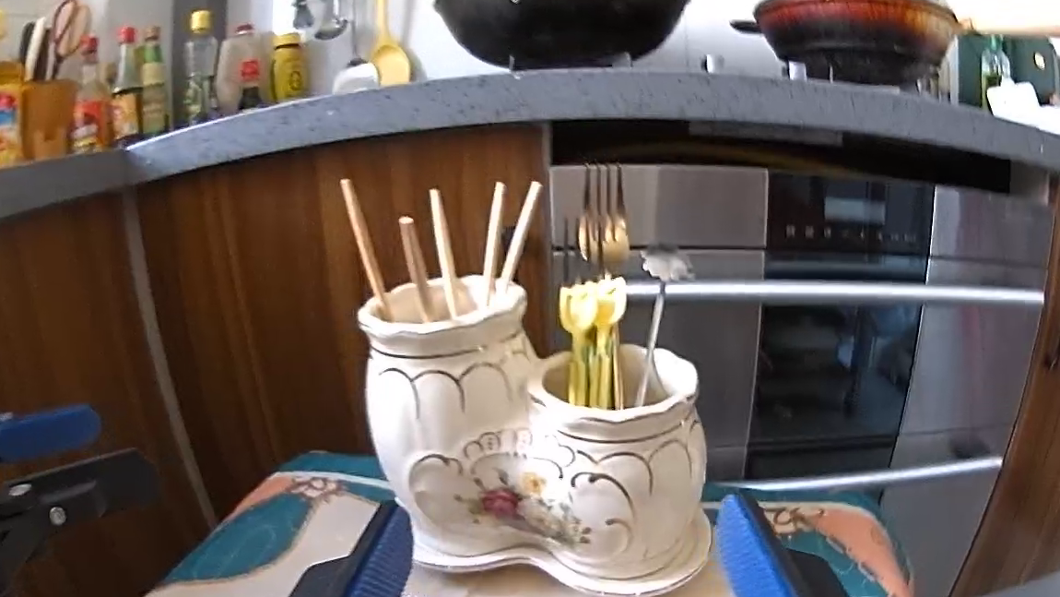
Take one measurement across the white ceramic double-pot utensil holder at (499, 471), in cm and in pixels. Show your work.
Actual size ≈ 15.8 cm
Edge pixels: (376, 453), (700, 423)
Size in pixels = √((700 − 376)² + (453 − 423)²) = 325 px
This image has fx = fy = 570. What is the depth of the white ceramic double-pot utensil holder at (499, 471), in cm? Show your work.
Depth = focal length × actual size ÷ size in pixels = 570 × 15.8 ÷ 325 = 27.7 cm
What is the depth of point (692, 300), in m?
0.48
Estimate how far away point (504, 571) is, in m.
0.31
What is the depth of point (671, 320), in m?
0.53
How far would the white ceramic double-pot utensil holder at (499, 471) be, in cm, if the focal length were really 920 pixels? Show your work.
Depth = focal length × actual size ÷ size in pixels = 920 × 15.8 ÷ 325 = 44.7 cm
